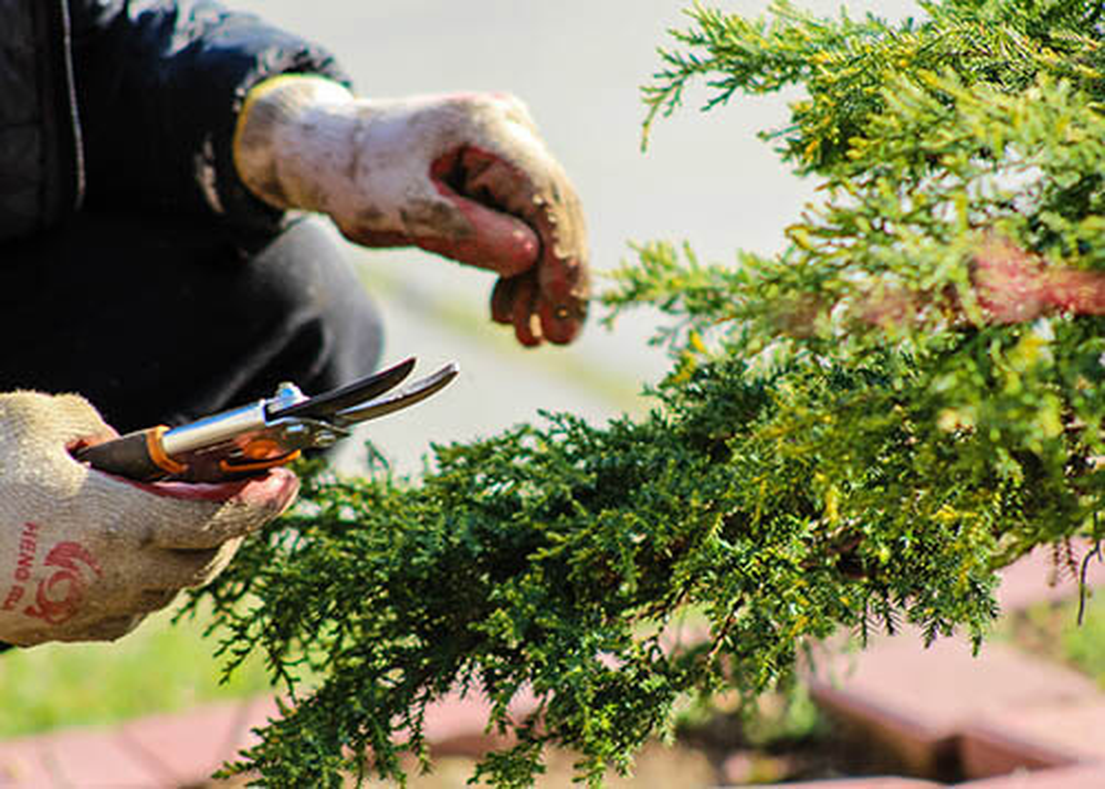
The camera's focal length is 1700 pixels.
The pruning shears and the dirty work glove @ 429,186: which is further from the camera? The dirty work glove is the more distant one.
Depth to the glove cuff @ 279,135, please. 87.4 centimeters or so.
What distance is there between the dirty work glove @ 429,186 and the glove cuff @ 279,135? Best guess: 10.1 centimeters.
